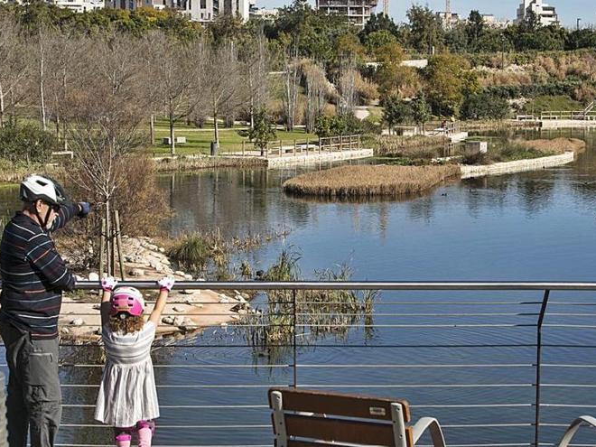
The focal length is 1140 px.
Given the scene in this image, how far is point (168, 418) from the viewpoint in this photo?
13.1 meters

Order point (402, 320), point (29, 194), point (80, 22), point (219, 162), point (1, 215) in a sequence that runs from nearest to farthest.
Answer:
point (29, 194) → point (402, 320) → point (1, 215) → point (219, 162) → point (80, 22)

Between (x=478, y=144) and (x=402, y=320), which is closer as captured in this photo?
(x=402, y=320)

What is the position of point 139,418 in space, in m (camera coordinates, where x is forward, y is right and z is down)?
(5.57, -0.77, 0.95)

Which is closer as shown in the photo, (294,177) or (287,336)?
(287,336)

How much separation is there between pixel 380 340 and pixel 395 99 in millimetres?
47833

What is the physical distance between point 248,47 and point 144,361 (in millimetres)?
65679

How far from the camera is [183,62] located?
55.5 metres

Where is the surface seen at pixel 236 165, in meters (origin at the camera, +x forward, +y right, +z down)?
(45.67, -2.47, -2.31)

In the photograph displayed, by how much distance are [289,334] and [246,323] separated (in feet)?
3.13

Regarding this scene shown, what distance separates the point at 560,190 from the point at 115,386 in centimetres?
3411

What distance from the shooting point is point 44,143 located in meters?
40.4

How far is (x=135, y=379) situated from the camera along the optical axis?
552 centimetres

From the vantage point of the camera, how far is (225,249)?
25.1 meters

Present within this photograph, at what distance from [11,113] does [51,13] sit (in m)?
26.4

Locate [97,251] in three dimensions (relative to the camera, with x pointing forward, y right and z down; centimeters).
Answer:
(2176, -381, 53)

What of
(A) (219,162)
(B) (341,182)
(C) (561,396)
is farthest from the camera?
(A) (219,162)

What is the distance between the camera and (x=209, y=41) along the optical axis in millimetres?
69152

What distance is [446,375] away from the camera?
1456 centimetres

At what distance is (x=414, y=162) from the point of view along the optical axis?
45.6 m

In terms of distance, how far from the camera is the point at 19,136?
39717 mm

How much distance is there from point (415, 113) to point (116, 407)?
193 feet

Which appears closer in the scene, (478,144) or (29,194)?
(29,194)
